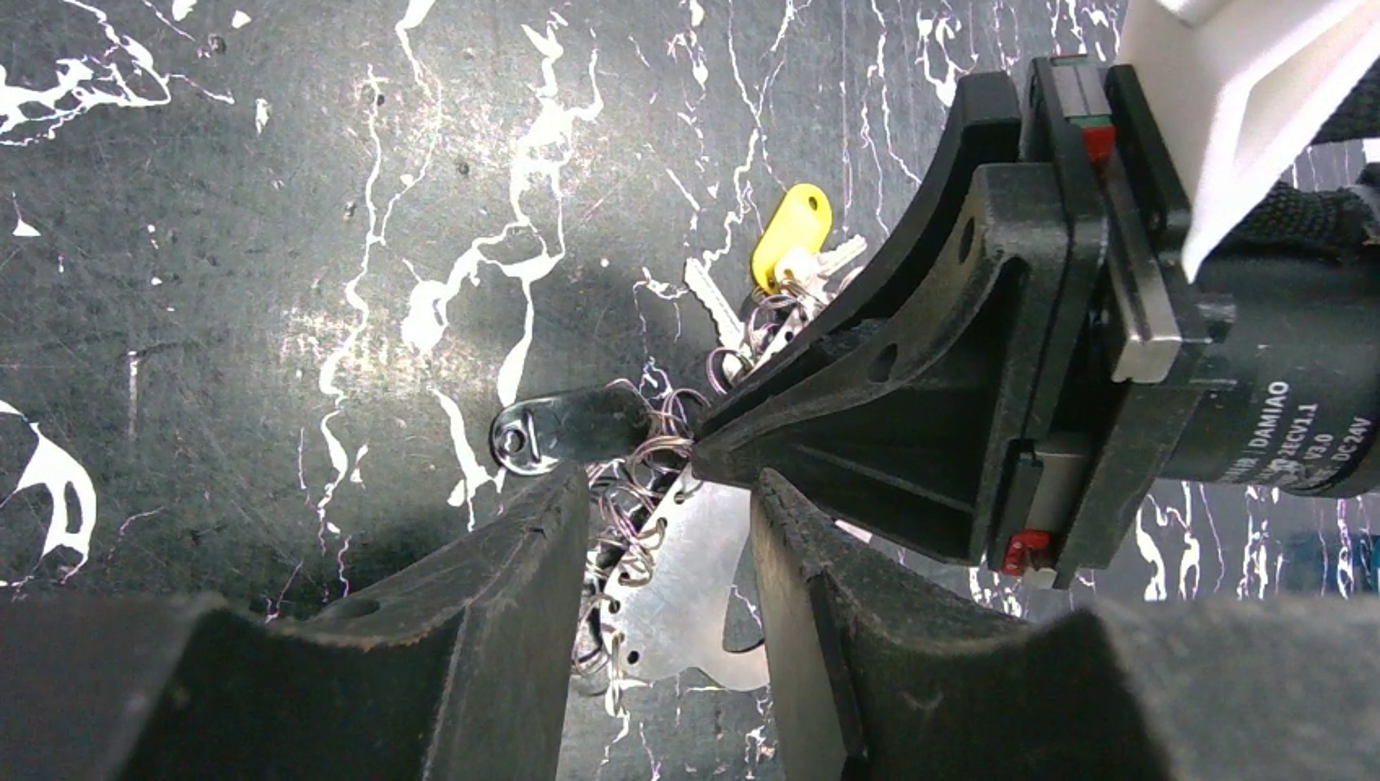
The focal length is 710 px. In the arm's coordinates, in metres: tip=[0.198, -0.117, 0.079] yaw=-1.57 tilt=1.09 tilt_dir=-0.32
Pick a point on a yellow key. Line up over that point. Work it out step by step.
Yellow key: at (798, 228)
Spot straight below the gripper: (552, 481)
Offset right in the image ≈ 0.091 m
Offset up in the image ≈ 0.092 m
Image right, in the arm's axes = (cos(yaw), sin(yaw)) = (cos(-1.57), sin(-1.57)) = (0.001, -1.000)
Image up, in the arm's axes = (-sin(yaw), cos(yaw)) = (1.000, 0.001)
Move = offset right × image right + offset up × image up = 0.091 × (0.001, -1.000) + 0.092 × (1.000, 0.001) = (0.092, -0.091) m
Target = tip + move = (0.198, -0.117) + (0.092, -0.091) = (0.290, -0.208) m
Length of the move = √(0.092² + (-0.091)²) = 0.129 m
Already lined up (within 0.02 m)? 0.129 ≥ 0.02, so no
